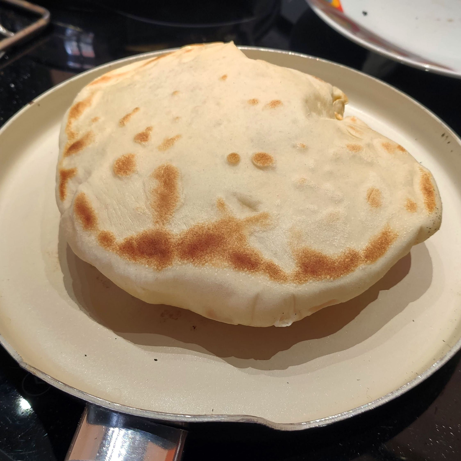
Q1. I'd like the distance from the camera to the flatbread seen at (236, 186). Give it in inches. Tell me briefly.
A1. Maybe 10 inches.

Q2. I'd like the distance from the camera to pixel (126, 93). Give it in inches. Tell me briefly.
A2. Maybe 12 inches.

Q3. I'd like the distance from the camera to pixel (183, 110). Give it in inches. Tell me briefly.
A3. Maybe 11 inches.

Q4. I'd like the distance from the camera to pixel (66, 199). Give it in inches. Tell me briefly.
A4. Maybe 11 inches.

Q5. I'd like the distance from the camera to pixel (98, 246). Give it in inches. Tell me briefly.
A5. Maybe 10 inches.

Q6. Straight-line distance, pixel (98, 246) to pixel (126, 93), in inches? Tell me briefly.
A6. They're about 4 inches apart.

